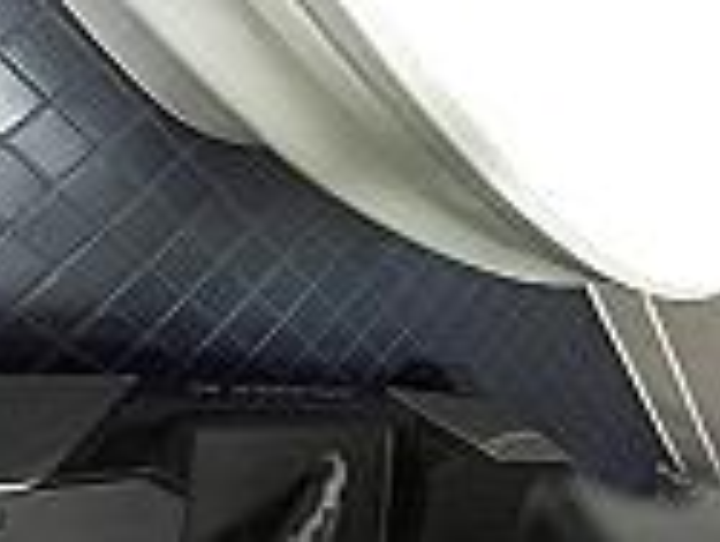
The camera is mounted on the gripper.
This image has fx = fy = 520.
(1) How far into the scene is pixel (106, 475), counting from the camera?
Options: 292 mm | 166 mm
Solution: 292 mm
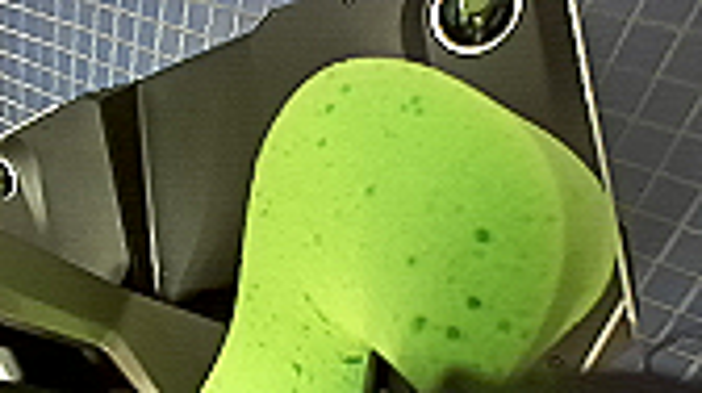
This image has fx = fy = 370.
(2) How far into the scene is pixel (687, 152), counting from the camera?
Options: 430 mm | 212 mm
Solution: 430 mm
